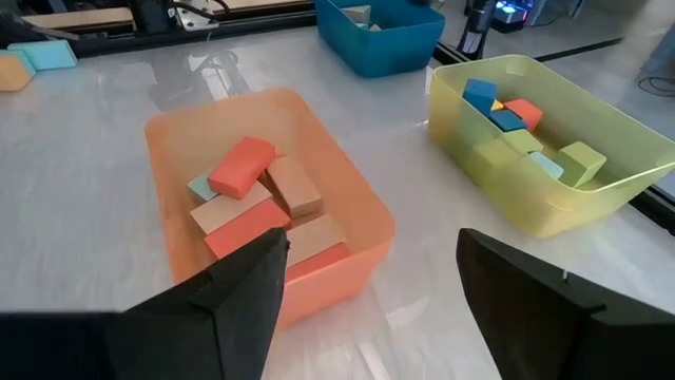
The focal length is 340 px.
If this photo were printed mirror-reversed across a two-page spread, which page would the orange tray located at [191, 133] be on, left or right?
right

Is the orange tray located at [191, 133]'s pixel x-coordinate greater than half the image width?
no

